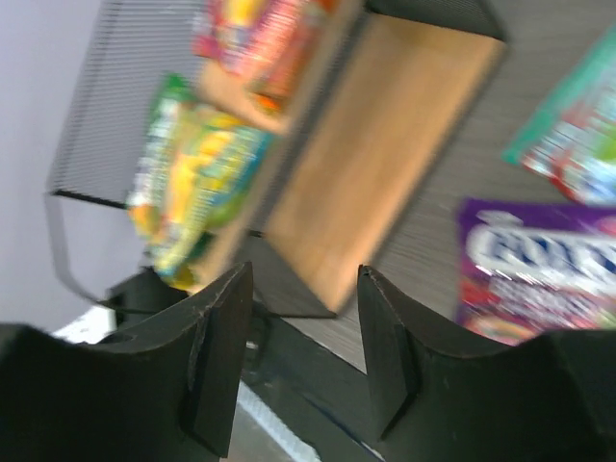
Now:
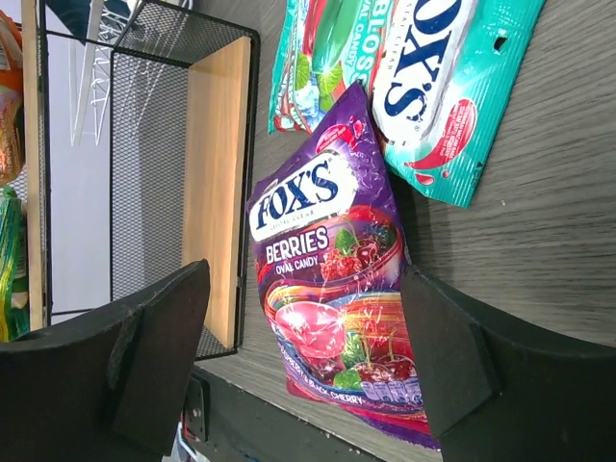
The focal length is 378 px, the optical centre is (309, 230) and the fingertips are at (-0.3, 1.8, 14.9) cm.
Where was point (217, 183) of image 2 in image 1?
[383, 157]
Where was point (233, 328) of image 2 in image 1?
[345, 297]
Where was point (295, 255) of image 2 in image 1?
[540, 306]
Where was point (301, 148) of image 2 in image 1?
[562, 208]
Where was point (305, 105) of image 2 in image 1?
[602, 179]
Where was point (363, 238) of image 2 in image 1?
out of view
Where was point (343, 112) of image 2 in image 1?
out of view
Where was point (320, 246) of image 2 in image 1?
[577, 312]
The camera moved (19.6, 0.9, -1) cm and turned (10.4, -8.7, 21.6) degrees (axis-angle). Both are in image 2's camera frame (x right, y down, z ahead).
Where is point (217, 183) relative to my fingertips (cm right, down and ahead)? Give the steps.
In image 1: (383, 157)
Lens distortion: small
Without the rotation = (383, 157) rotated by (-10.4, 8.7, -21.6) degrees = (421, 191)
Shift in x = 421 - 217 = 204 px
Pixels from centre = 421 - 309 = 112 px
Depth = (focal length × move right - pixels from centre × move ahead) / shift = (378 × 19.6 - 112 × (-1)) / 204 = (7408.8 - (-112)) / 204 = 7520.8 / 204 = 36.9 cm
Right of the camera = (x - centre x) × depth / focal length = (217 - 309) × 36.9 / 378 = -9.0 cm
Down from the camera = (y - centre y) × depth / focal length = (183 - 230) × 36.9 / 378 = -4.6 cm
From the fingertips = (right, down, depth) - fingertips = (-9.0, -4.6, 36.9) - (-0.3, 1.8, 14.9) = (-8.7, -6.4, 22.0) cm
If I closed now, would that point be between the fingertips? no
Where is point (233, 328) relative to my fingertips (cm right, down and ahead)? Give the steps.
In image 1: (345, 297)
Lens distortion: small
Without the rotation = (345, 297) rotated by (-10.4, 8.7, -21.6) degrees = (444, 342)
Shift in x = 444 - 233 = 211 px
Pixels from centre = 444 - 309 = 135 px
Depth = (focal length × move right - pixels from centre × move ahead) / shift = (378 × 19.6 - 135 × (-1)) / 211 = (7408.8 - (-135)) / 211 = 7543.8 / 211 = 35.8 cm
Right of the camera = (x - centre x) × depth / focal length = (233 - 309) × 35.8 / 378 = -7.2 cm
Down from the camera = (y - centre y) × depth / focal length = (328 - 230) × 35.8 / 378 = 9.3 cm
From the fingertips = (right, down, depth) - fingertips = (-7.2, 9.3, 35.8) - (-0.3, 1.8, 14.9) = (-6.9, 7.5, 20.9) cm
If I closed now, would that point be between the fingertips? no
